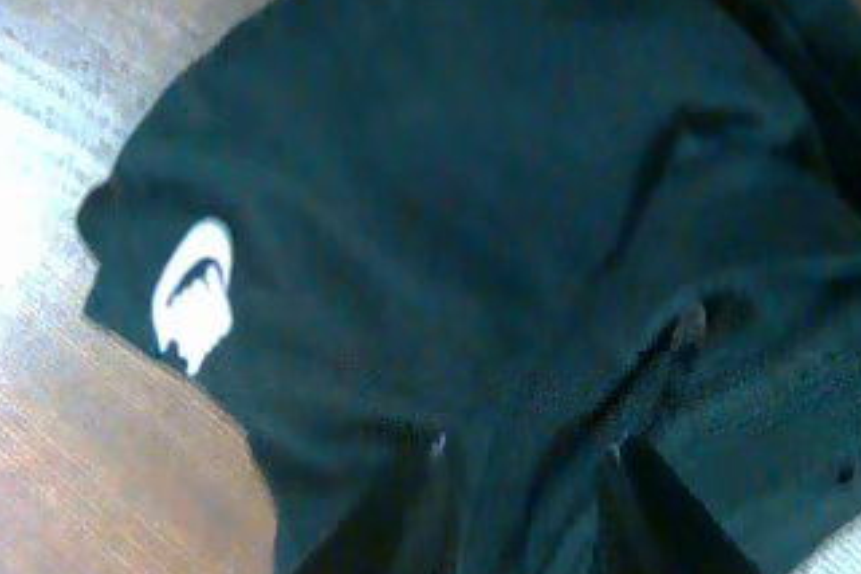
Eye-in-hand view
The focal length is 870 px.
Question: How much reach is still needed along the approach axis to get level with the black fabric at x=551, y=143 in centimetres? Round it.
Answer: Approx. 8 cm.

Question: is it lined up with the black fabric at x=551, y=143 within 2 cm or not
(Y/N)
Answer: Y.

